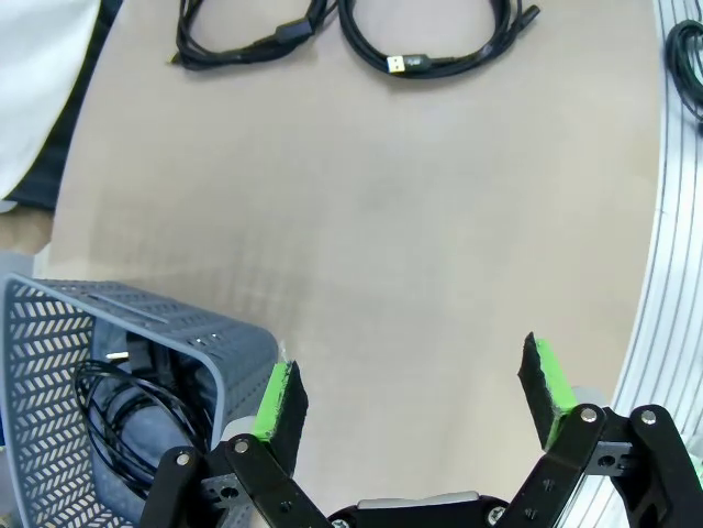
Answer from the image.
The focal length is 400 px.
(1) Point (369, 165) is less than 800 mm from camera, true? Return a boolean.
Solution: True
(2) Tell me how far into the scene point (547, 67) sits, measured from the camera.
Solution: 291 mm
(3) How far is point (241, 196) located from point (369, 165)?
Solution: 112 mm
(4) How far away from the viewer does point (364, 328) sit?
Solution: 318 mm
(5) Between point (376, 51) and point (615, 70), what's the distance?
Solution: 227 mm
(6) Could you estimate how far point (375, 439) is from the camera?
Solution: 319 mm
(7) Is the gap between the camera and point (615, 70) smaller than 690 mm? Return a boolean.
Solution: True
